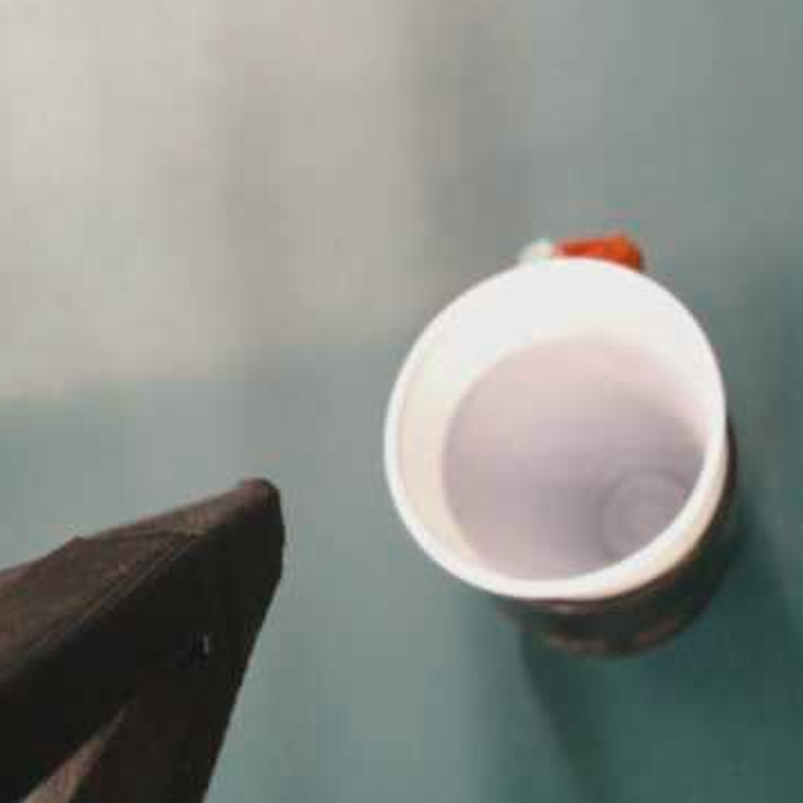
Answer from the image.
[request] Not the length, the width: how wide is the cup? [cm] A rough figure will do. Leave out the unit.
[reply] 8
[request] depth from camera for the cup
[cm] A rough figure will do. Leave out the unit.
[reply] 37
